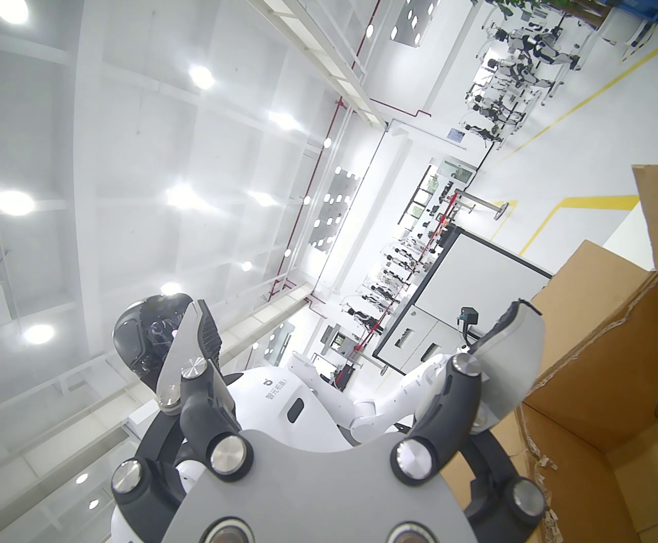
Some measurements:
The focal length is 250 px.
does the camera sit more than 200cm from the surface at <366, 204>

Yes.

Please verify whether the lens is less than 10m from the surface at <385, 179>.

Yes.

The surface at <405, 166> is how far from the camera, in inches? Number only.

210

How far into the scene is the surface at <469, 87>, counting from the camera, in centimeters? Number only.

445

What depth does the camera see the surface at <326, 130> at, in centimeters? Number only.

483

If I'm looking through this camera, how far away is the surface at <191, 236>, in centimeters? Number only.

341

